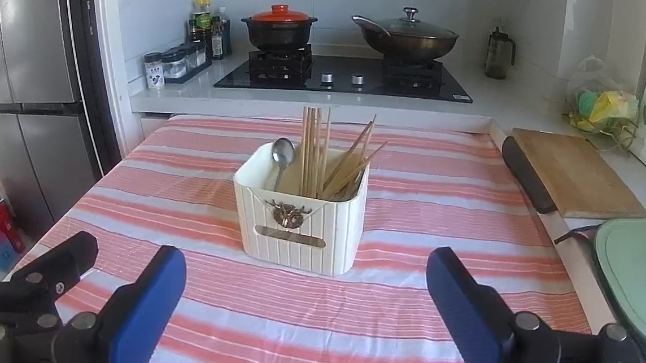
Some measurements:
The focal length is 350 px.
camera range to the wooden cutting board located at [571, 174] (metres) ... 0.511
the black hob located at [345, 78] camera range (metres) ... 1.052
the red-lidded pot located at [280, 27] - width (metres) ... 0.206
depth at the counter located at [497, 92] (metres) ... 0.994
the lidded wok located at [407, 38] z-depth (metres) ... 0.918
